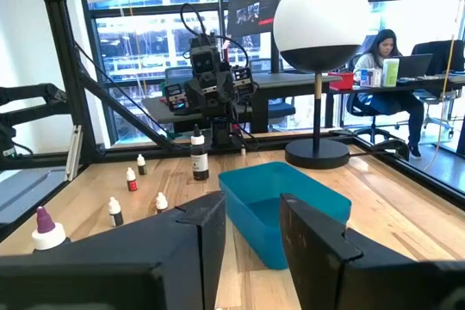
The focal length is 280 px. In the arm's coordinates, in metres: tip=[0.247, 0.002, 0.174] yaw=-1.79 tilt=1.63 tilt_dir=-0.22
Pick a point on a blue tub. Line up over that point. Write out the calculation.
Blue tub: pixel (253, 185)
Spot straight below the gripper: below the picture
Error right in the picture ≈ 0.019 m
Error up in the picture ≈ 0.350 m
Picture right, in the arm's axes = (cos(yaw), sin(yaw)) = (cos(-1.79), sin(-1.79)) = (-0.217, -0.976)
Picture up, in the arm's axes = (-sin(yaw), cos(yaw)) = (0.976, -0.217)
Move = error right · picture right + error up · picture up = 0.019 · (-0.217, -0.976) + 0.350 · (0.976, -0.217) = (0.337, -0.094) m
Target = tip + move = (0.247, 0.002) + (0.337, -0.094) = (0.584, -0.092) m
Length of the move = √(0.337² + (-0.094)²) = 0.350 m
Lined up before moving (within 0.02 m)? 0.350 ≥ 0.02, so no
